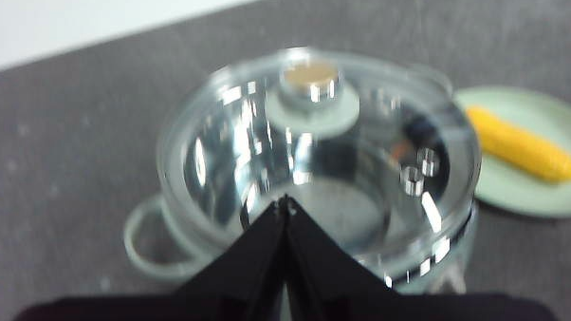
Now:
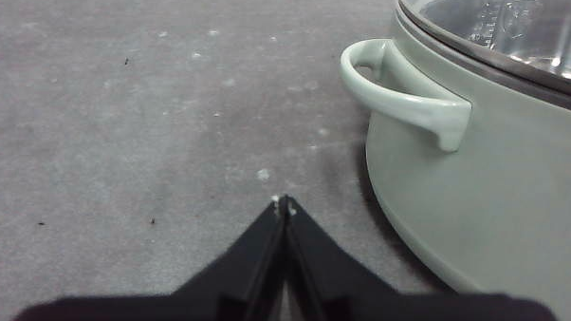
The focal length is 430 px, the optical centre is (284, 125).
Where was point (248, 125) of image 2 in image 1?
[82, 237]
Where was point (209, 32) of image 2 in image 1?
[18, 132]
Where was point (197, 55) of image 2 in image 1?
[14, 166]
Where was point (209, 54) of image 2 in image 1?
[25, 161]
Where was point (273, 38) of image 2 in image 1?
[86, 122]
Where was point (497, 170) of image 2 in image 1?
hidden
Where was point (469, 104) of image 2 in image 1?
hidden
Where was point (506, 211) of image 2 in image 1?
hidden
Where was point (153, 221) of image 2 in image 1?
out of view
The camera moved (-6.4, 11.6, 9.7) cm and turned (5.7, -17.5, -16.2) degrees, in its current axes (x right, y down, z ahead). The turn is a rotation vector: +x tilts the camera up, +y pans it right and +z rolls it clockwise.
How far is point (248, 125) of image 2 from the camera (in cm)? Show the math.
In image 1: (82, 237)
Lens distortion: small
Corrected for the turn = (82, 237) rotated by (-5.7, 17.5, 16.2) degrees = (195, 231)
Disparity in y = 231 - 125 = 106 px
Pixels from centre = 231 - 125 = 106 px
Depth = (focal length · move down - pixels from centre · move ahead) / disparity = (430 · 11.6 - 106 · 9.7) / 106 = (4988 - 1028.2) / 106 = 3959.8 / 106 = 37.4 cm
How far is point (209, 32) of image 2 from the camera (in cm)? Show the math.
In image 1: (18, 132)
Lens distortion: small
Corrected for the turn = (18, 132) rotated by (-5.7, 17.5, 16.2) degrees = (175, 123)
Disparity in y = 123 - 32 = 91 px
Pixels from centre = 123 - 125 = -2 px
Depth = (focal length · move down - pixels from centre · move ahead) / disparity = (430 · 11.6 - (-2) · 9.7) / 91 = (4988 - (-19.4)) / 91 = 5007.4 / 91 = 55.0 cm
